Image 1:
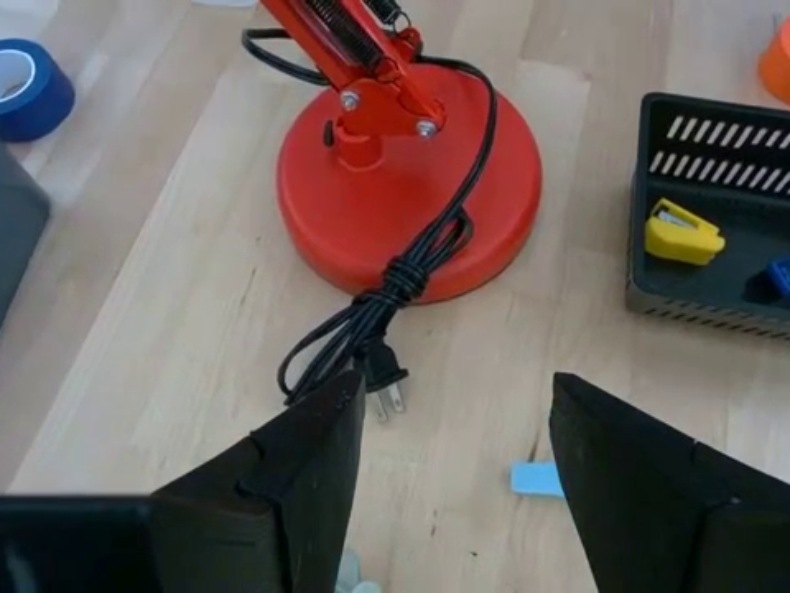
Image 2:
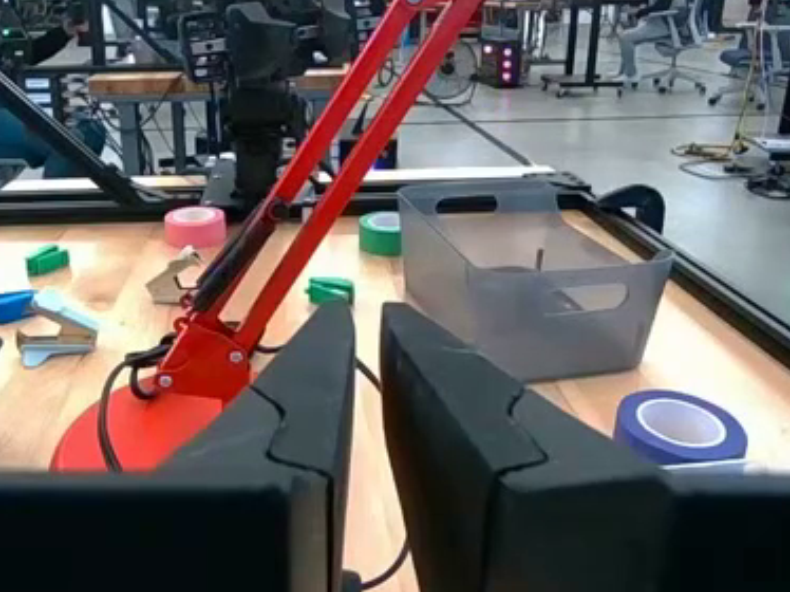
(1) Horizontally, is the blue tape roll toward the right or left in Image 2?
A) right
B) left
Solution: A
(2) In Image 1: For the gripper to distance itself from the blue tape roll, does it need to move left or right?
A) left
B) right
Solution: B
